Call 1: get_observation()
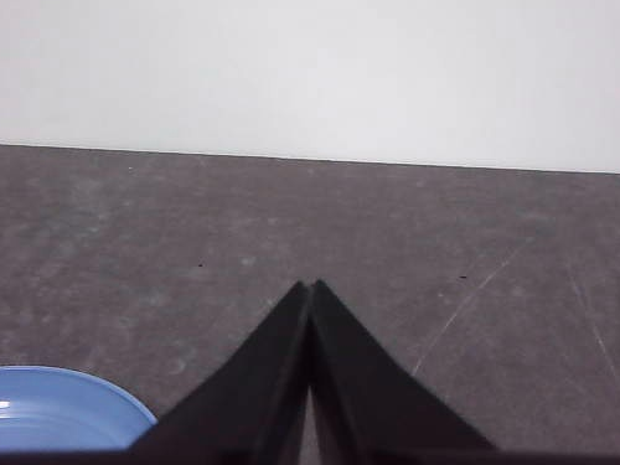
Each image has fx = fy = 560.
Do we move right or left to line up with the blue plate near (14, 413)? left
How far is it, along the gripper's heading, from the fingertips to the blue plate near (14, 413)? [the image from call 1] about 5.1 inches
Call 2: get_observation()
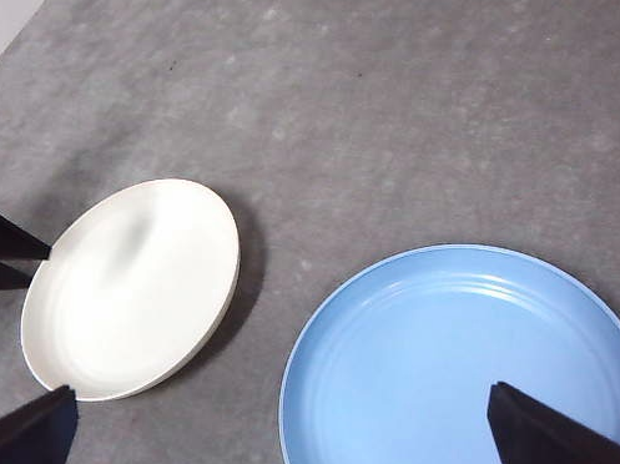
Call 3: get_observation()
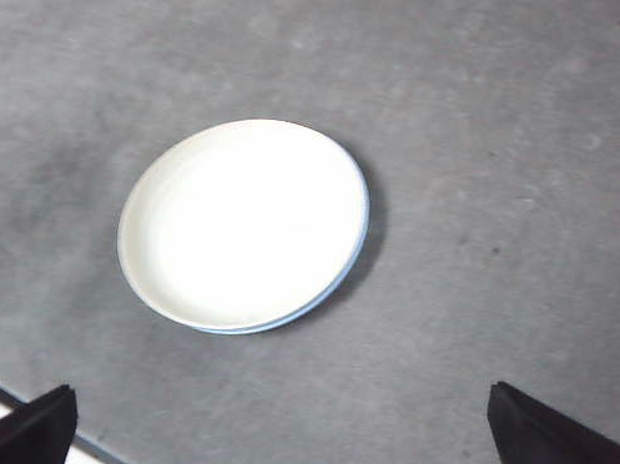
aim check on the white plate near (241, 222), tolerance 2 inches no
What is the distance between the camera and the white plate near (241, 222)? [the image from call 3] about 19.0 inches
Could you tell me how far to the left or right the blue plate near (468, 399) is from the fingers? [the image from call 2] 4.3 inches to the right
